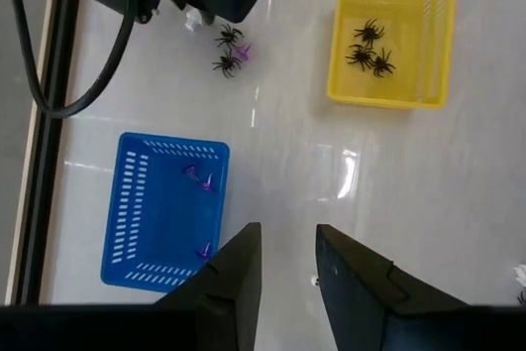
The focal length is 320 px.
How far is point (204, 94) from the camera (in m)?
0.378
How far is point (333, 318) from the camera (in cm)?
8.8
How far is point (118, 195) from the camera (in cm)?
32.7
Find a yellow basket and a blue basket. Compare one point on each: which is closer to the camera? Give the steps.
Yellow basket: pixel (437, 59), depth ≈ 31.7 cm
Blue basket: pixel (134, 218), depth ≈ 35.8 cm
Comparison: 31.7 < 35.8
Closer to the camera: yellow basket
